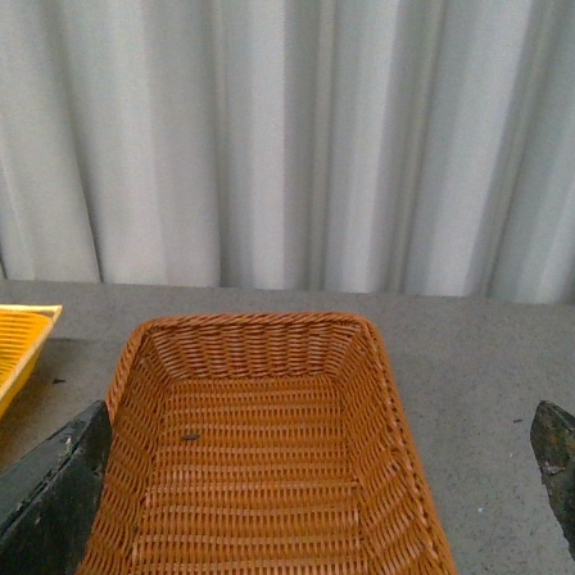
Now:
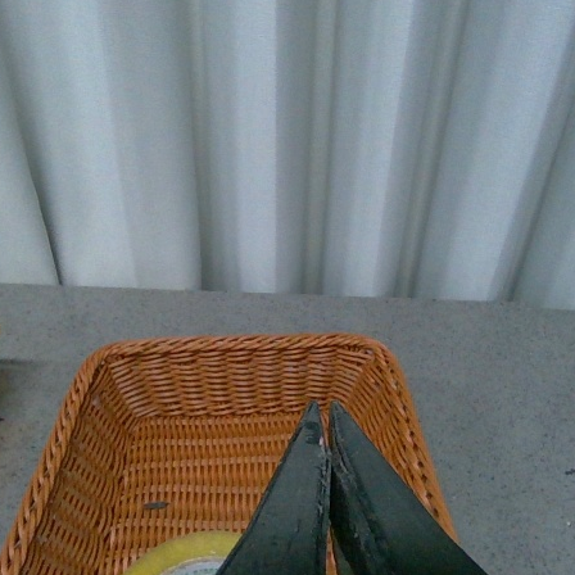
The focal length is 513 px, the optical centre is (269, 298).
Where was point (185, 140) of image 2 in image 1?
[210, 161]
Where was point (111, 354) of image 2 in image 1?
[153, 327]
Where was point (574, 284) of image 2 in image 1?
[536, 281]
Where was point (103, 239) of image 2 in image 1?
[139, 243]
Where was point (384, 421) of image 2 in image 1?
[367, 375]
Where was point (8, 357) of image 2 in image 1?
[64, 337]
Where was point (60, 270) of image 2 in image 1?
[102, 270]
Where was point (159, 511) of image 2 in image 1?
[193, 441]
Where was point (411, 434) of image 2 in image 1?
[386, 381]
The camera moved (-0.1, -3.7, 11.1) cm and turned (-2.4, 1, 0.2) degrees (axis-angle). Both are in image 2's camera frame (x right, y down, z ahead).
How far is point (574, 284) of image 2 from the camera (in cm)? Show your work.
In image 1: (536, 281)
Lens distortion: small
Without the rotation = (536, 281) rotated by (2.4, -1, -0.2) degrees = (525, 259)
Shift in x = 525 - 574 = -49 px
Pixels from centre = 525 - 269 = 256 px
Depth = (focal length * move right - pixels from centre * move ahead) / shift = (513 * (-0.1) - 256 * 11.1) / (-49) = (-51.3 - 2841.6) / (-49) = -2892.9 / (-49) = 59.0 cm
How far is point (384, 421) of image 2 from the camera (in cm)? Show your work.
In image 1: (367, 375)
Lens distortion: small
Without the rotation = (367, 375) rotated by (2.4, -1, -0.2) degrees = (357, 353)
Shift in y = 353 - 421 = -68 px
Pixels from centre = 353 - 298 = 55 px
Depth = (focal length * move down - pixels from centre * move ahead) / shift = (513 * (-3.7) - 55 * 11.1) / (-68) = (-1898.1 - 610.5) / (-68) = -2508.6 / (-68) = 36.9 cm
